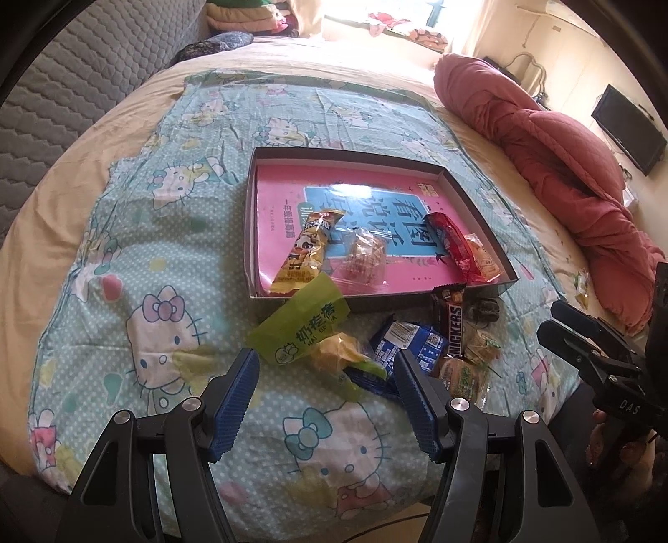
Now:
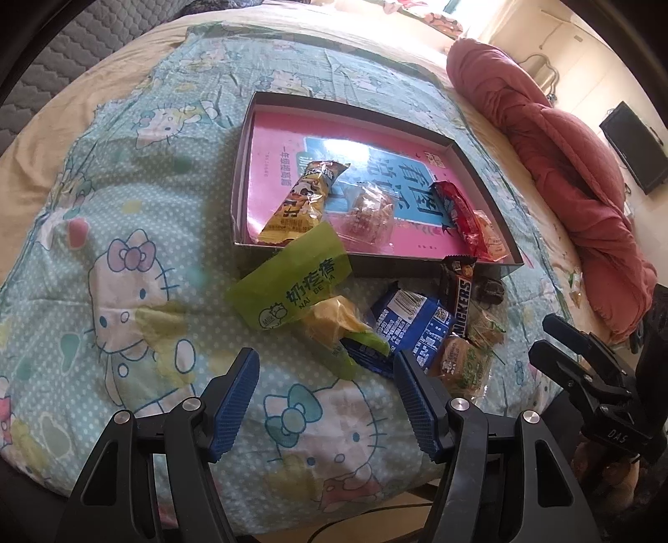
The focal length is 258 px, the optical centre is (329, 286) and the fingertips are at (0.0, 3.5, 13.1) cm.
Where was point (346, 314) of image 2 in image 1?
[346, 348]
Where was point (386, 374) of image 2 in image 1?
[387, 395]
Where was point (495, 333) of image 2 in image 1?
[489, 350]
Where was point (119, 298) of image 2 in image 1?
[156, 344]
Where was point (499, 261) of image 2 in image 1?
[493, 280]
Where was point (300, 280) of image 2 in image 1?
[306, 322]
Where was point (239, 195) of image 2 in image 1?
[251, 252]
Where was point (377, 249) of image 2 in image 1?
[372, 289]
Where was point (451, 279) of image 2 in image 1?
[442, 306]
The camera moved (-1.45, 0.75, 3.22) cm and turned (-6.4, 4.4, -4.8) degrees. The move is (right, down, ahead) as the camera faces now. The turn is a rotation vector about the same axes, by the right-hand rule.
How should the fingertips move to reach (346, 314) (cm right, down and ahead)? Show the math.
Match in image 1: (346, 348)
Lens distortion: small
Corrected for the turn = (346, 348) rotated by (6.4, -4.4, 4.8) degrees = (322, 318)
Parallax in x = 322 − 346 = -24 px
Pixels from centre = 322 − 329 = -7 px
Depth = (focal length × move right − pixels from centre × move ahead) ÷ parallax = (258 × (-1.45) − (-7) × 3.22) ÷ (-24) = (-374.1 − (-22.54)) ÷ (-24) = -351.56 ÷ (-24) = 14.6 cm
Right of the camera = (x − centre x) × depth ÷ focal length = (346 − 329) × 14.6 ÷ 258 = 1.0 cm
Down from the camera = (y − centre y) × depth ÷ focal length = (314 − 286) × 14.6 ÷ 258 = 1.6 cm
Offset = (right, down, depth) − fingertips = (1.0, 1.6, 14.6) − (0.0, 3.5, 13.1) = (1.0, -1.9, 1.5) cm
Is that point where the fingertips would close? no
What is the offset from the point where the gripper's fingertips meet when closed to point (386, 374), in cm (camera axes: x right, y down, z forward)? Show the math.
Match in image 1: (387, 395)
Lens distortion: small
Corrected for the turn = (387, 395) rotated by (6.4, -4.4, 4.8) degrees = (357, 365)
Parallax in x = 357 − 386 = -29 px
Pixels from centre = 357 − 329 = 28 px
Depth = (focal length × move right − pixels from centre × move ahead) ÷ parallax = (258 × (-1.45) − 28 × 3.22) ÷ (-29) = (-374.1 − 90.16) ÷ (-29) = -464.26 ÷ (-29) = 16.0 cm
Right of the camera ≈ 3.8 cm
Down from the camera ≈ 5.7 cm
Offset = (right, down, depth) − fingertips = (3.8, 5.7, 16.0) − (0.0, 3.5, 13.1) = (3.8, 2.2, 2.9) cm
Is that point where the fingertips would close? no
